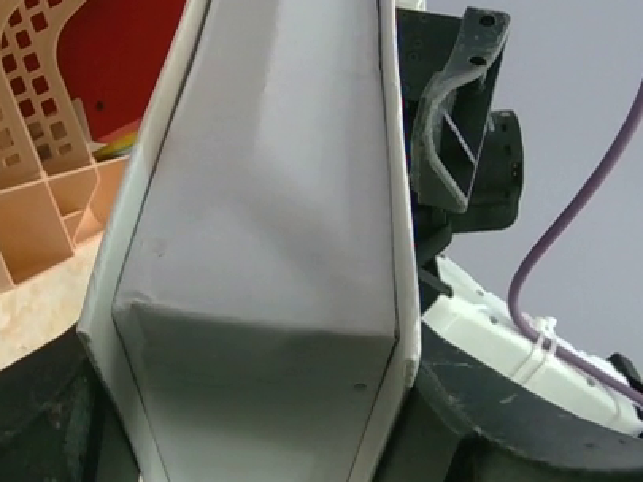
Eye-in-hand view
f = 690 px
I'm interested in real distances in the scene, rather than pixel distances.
the spot at pixel <481, 100> / the spot at pixel <580, 373> distance: 0.246 metres.
the spot at pixel <248, 416> distance from the spot at pixel <283, 46>: 0.061 metres.
the spot at pixel <283, 46> observed depth: 0.116 metres.
the spot at pixel <229, 95> camera depth: 0.109 metres.
the spot at pixel <316, 460> vs the spot at pixel <481, 100> closest: The spot at pixel <316, 460>.
farther object (the spot at pixel <580, 373> | the spot at pixel <402, 200>): The spot at pixel <580, 373>.
the spot at pixel <248, 416> depth (from camera): 0.107 metres.
